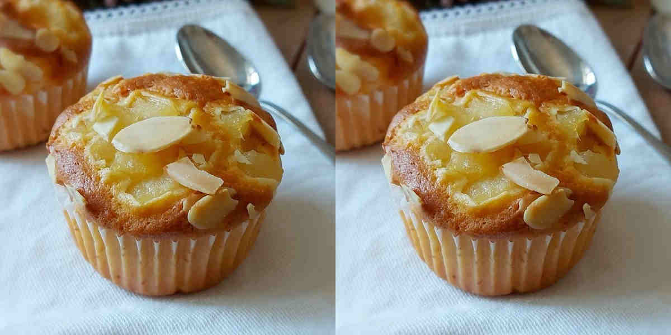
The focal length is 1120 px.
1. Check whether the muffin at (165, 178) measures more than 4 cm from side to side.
yes
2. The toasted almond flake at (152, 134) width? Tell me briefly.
Roughly 1 cm.
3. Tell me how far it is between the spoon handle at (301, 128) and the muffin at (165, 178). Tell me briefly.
It's about 8 cm.
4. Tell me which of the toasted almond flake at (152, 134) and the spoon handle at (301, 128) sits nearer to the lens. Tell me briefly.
Looks like the toasted almond flake.
